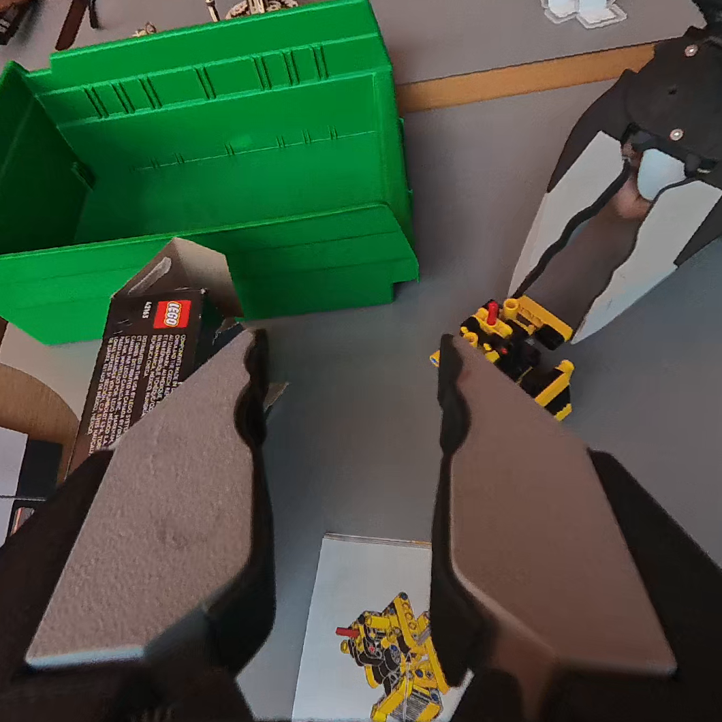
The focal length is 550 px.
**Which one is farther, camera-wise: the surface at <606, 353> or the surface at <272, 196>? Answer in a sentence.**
Of the surface at <606, 353> and the surface at <272, 196>, the one farther from the camera is the surface at <272, 196>.

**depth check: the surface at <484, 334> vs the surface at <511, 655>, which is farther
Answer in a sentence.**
From the camera's viewpoint, the farther of the surface at <484, 334> and the surface at <511, 655> is the surface at <484, 334>.

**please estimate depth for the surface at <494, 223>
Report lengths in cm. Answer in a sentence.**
The picture puts the surface at <494, 223> at a depth of 41.3 cm.

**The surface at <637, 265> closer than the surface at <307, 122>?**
yes

